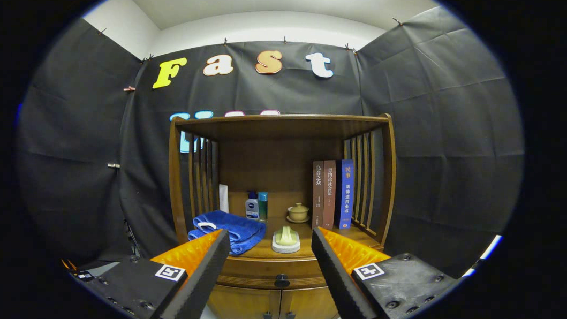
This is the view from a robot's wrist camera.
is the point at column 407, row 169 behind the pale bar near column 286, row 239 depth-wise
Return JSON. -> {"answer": true}
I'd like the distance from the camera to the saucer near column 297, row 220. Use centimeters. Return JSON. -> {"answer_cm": 60.5}
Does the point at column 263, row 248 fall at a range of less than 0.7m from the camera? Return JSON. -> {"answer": true}
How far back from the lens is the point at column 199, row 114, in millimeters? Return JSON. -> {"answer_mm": 990}
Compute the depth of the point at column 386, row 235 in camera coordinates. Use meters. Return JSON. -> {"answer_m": 0.360}
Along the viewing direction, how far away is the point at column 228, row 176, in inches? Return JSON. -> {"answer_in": 27.2}
